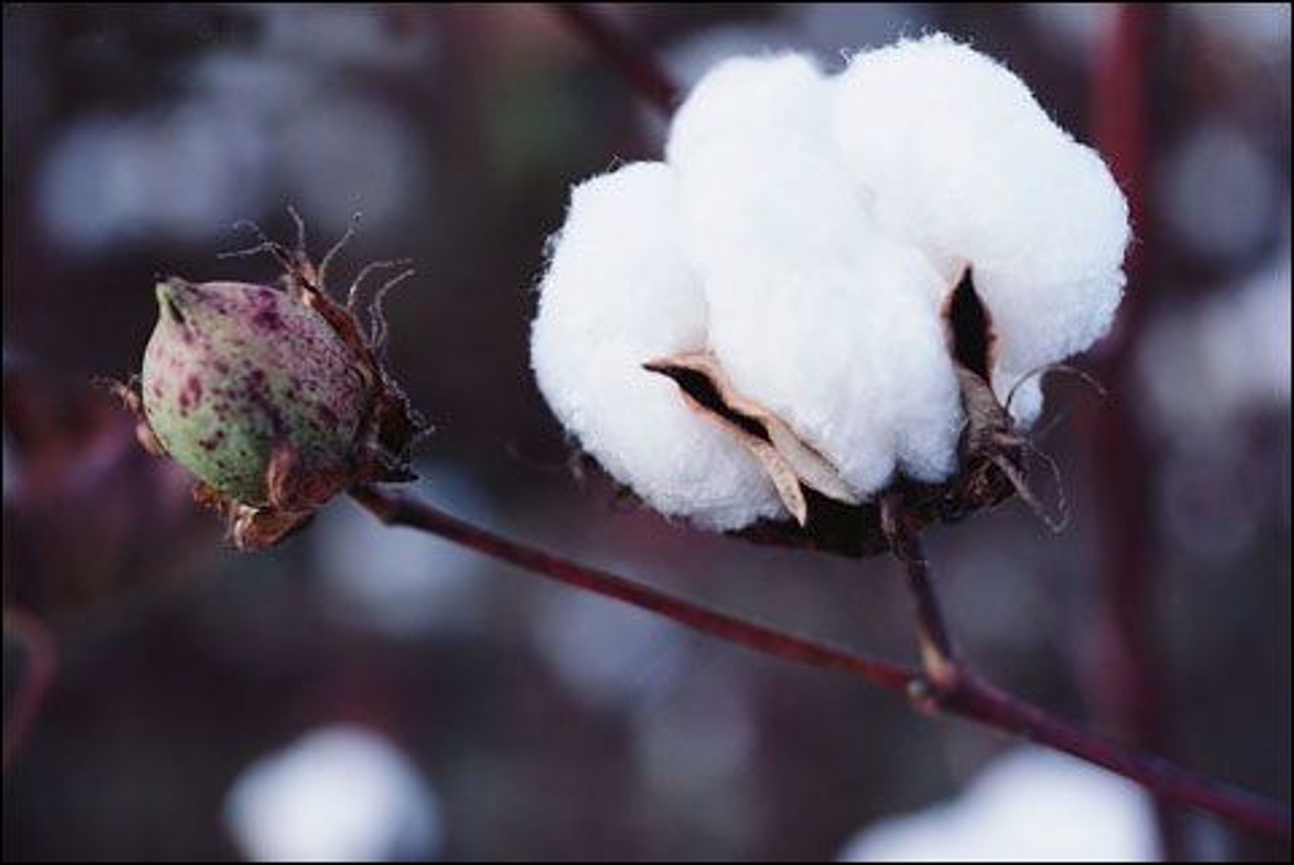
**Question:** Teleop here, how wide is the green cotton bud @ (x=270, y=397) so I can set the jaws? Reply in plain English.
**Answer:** Approximately 0.040 m.

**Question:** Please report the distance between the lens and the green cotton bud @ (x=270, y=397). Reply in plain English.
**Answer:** 0.337 m.

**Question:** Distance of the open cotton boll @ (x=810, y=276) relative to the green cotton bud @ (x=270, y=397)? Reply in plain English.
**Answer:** It comes to 0.076 m.

